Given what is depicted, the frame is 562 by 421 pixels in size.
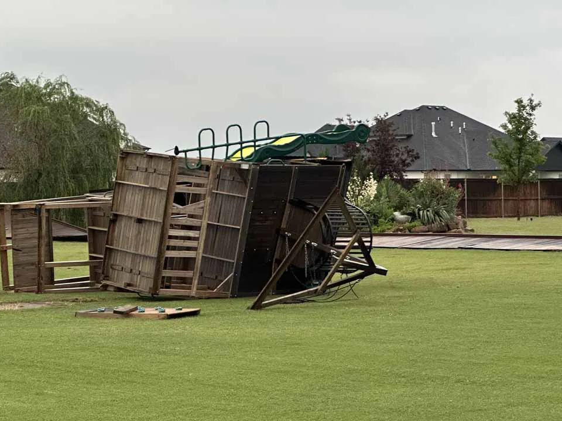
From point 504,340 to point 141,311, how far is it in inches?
181

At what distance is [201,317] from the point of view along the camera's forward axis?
1285cm

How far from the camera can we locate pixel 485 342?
34.0ft

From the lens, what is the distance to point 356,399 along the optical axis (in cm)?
761

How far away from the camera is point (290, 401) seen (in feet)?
24.8

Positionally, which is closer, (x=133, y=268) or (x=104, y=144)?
(x=133, y=268)

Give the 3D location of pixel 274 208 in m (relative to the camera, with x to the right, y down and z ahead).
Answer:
(-0.10, -0.03, 15.66)

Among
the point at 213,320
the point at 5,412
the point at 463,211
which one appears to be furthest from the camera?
the point at 463,211

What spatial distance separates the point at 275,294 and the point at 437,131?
64395mm

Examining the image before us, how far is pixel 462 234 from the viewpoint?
3111 centimetres

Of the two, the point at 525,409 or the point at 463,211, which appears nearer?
the point at 525,409

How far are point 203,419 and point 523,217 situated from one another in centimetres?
4327

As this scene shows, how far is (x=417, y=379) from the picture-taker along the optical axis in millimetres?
8406

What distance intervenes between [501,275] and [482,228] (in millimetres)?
20713

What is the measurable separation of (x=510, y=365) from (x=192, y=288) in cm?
733

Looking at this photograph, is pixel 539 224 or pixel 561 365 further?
pixel 539 224

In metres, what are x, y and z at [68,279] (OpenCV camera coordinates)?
(-3.71, 1.20, 17.99)

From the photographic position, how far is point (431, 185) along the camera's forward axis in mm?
36780

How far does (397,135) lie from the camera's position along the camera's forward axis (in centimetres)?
7028

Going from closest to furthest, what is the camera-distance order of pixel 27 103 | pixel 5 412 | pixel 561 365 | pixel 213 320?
1. pixel 5 412
2. pixel 561 365
3. pixel 213 320
4. pixel 27 103

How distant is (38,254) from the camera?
16.8 m

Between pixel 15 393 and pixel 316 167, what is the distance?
343 inches

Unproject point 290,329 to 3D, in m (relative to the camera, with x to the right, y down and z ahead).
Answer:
(0.10, 1.32, 11.50)
